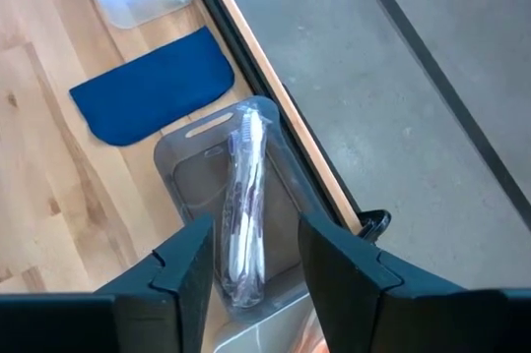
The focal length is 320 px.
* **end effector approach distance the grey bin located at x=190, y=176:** 26 cm.
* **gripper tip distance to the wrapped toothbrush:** 23 cm.
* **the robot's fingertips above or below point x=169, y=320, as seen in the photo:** Above.
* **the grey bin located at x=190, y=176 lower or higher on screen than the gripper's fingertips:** Higher.
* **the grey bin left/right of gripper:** Left.
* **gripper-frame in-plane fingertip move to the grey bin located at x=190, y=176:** 6 cm left, 8 cm down.
